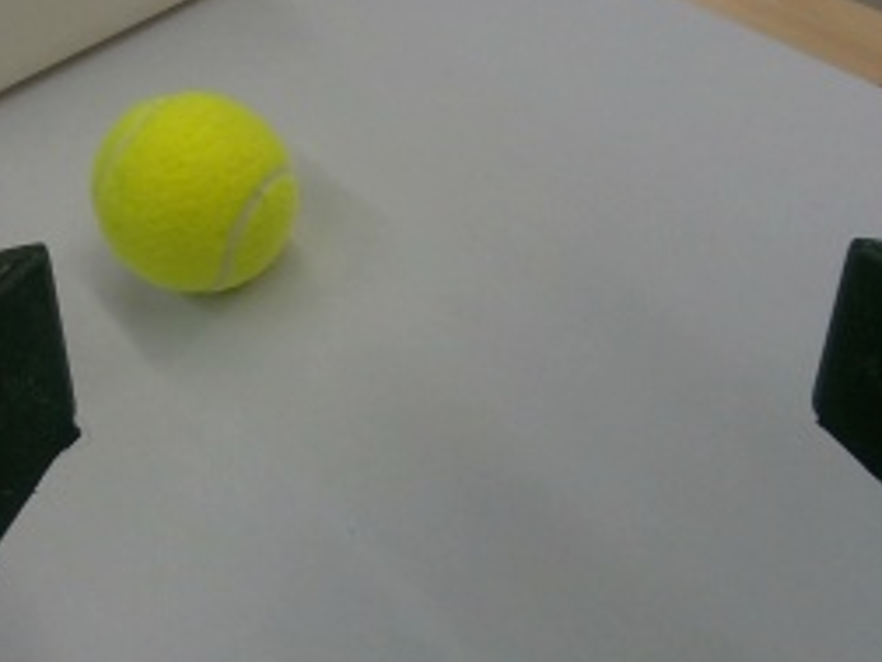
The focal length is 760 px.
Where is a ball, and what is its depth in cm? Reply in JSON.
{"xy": [194, 190], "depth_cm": 22.6}
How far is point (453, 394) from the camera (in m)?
0.241
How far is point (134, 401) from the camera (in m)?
0.241
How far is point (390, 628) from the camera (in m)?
0.196
